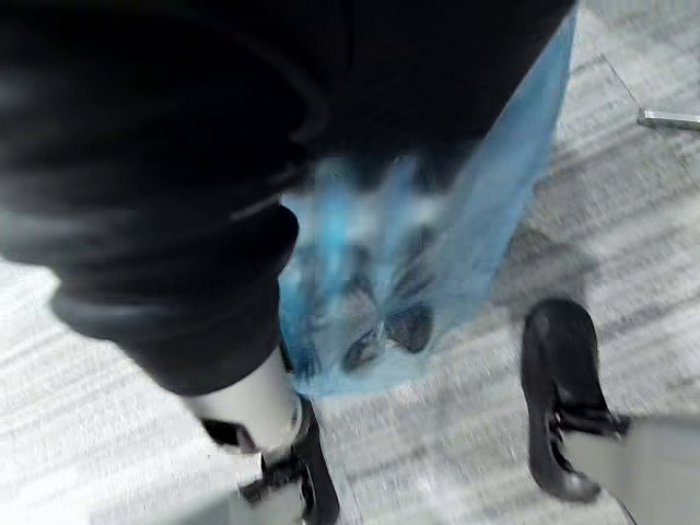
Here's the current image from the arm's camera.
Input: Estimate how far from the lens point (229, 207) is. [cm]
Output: 10.6 centimetres
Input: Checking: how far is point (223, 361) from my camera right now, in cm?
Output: 14.9 centimetres
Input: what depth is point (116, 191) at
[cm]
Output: 8.9 centimetres
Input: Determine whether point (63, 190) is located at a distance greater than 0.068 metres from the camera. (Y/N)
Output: Y
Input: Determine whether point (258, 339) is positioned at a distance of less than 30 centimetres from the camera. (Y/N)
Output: Y
